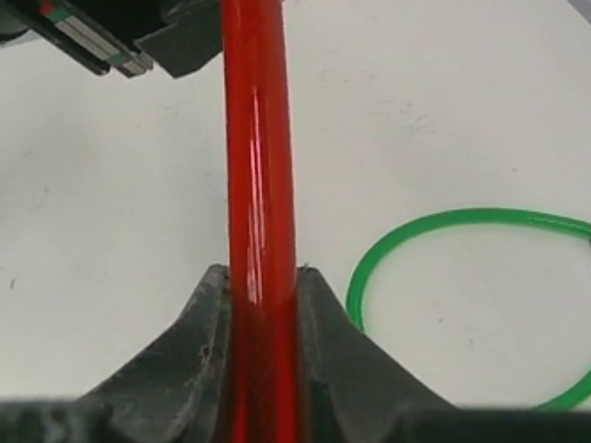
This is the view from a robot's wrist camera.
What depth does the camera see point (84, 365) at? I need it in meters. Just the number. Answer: 0.519
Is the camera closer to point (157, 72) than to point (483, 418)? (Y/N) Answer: N
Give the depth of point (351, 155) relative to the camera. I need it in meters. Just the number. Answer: 0.631
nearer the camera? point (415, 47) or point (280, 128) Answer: point (280, 128)
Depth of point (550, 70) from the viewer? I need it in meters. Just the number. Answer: 0.688
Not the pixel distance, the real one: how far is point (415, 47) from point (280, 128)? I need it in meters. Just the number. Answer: 0.619
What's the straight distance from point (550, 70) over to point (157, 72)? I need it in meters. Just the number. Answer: 0.396
